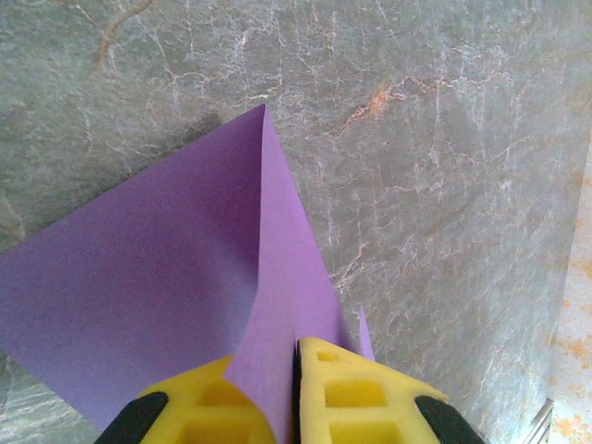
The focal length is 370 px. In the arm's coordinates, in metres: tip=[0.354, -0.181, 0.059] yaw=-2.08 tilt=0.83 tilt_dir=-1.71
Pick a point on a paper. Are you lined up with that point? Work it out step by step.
Paper: at (139, 289)
Where the gripper would land, going straight down: (216, 315)
Offset right in the picture ≈ -0.022 m
Offset up in the picture ≈ 0.015 m
Picture right, in the arm's axes = (cos(yaw), sin(yaw)) = (cos(-2.08), sin(-2.08)) = (-0.487, -0.873)
Picture up, in the arm's axes = (-sin(yaw), cos(yaw)) = (0.873, -0.487)
Move = offset right · picture right + offset up · picture up = -0.022 · (-0.487, -0.873) + 0.015 · (0.873, -0.487) = (0.024, 0.012) m
Goal = tip + move = (0.354, -0.181) + (0.024, 0.012) = (0.378, -0.169) m
Length of the move = √(0.024² + 0.012²) = 0.027 m
Lined up (within 0.02 m)? 0.027 ≥ 0.02, so no
